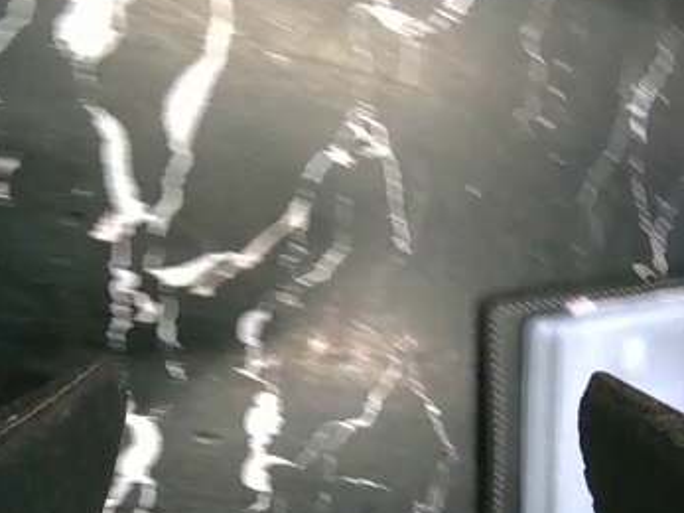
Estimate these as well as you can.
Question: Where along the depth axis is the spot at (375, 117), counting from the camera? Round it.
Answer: 21 centimeters

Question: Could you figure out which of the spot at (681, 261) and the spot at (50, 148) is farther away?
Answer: the spot at (681, 261)

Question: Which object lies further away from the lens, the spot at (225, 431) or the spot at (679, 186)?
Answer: the spot at (679, 186)

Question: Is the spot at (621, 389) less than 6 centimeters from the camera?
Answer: no

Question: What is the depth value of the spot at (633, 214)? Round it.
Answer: 24 centimeters

